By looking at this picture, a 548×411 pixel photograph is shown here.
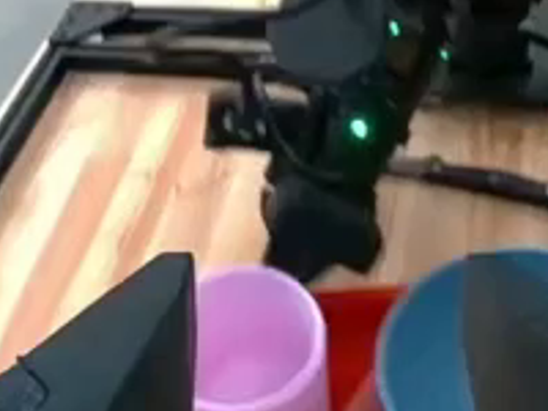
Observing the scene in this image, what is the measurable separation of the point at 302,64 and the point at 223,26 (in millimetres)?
370

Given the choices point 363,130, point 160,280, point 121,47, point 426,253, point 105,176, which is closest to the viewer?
point 160,280

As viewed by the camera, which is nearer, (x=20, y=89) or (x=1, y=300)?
(x=1, y=300)

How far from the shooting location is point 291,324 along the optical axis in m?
0.488

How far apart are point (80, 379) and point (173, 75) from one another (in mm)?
702

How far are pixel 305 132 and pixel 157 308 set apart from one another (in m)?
0.405

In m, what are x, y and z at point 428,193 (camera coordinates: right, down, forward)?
(0.111, -0.010, 0.643)

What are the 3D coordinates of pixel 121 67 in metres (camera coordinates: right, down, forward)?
(-0.133, -0.122, 0.770)

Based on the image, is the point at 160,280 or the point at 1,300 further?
the point at 1,300

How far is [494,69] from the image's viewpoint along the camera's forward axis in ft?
2.227

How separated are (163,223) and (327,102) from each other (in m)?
0.210

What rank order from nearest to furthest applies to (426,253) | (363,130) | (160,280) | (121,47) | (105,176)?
(160,280), (363,130), (426,253), (105,176), (121,47)

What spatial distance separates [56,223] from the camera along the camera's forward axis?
662 millimetres

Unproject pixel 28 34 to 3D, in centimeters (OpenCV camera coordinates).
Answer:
(-65.5, -45.8, 233.3)

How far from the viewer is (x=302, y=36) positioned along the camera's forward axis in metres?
0.435

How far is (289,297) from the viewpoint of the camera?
48.0 cm

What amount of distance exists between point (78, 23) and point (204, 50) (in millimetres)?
133

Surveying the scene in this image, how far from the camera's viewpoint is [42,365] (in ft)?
0.248

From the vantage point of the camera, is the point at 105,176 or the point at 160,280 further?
the point at 105,176

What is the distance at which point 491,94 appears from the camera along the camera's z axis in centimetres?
68.2

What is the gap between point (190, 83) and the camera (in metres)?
0.753

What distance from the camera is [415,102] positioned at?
0.497m

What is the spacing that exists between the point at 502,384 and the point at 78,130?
0.666m
